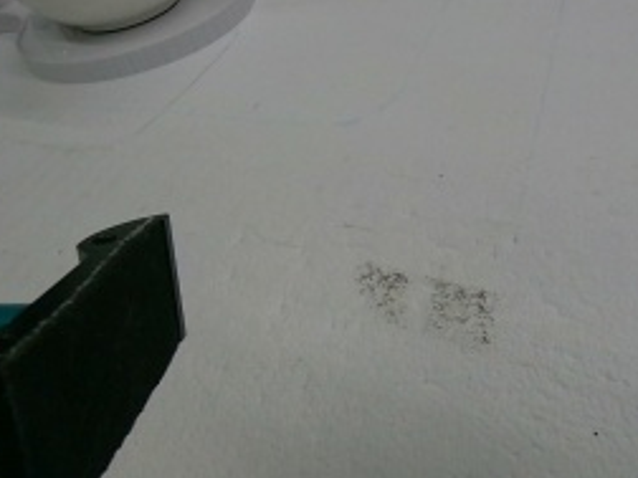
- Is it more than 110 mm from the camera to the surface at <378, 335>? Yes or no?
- yes
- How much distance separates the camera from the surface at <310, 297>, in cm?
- The depth is 20.2 cm.
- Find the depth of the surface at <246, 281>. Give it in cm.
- It's about 21.4 cm away.
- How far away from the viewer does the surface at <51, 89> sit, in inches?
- Estimated at 14.4 in.
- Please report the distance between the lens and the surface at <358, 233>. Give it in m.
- Approximately 0.219 m.
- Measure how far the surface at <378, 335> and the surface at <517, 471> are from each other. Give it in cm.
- They're about 6.0 cm apart.
